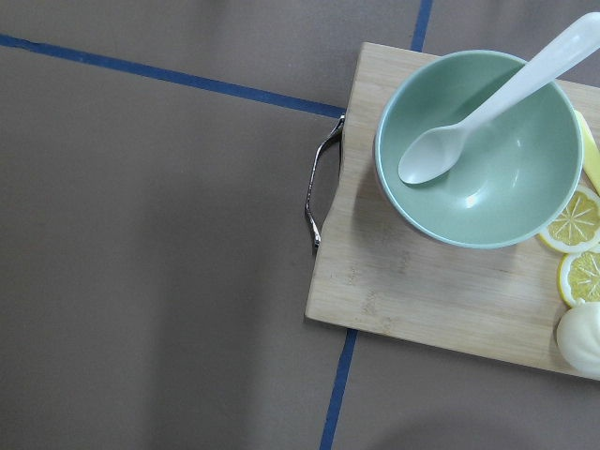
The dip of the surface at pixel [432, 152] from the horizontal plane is 26 deg.
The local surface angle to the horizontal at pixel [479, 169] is 15 deg.
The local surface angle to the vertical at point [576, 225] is 89 deg.
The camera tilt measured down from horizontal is 88 deg.
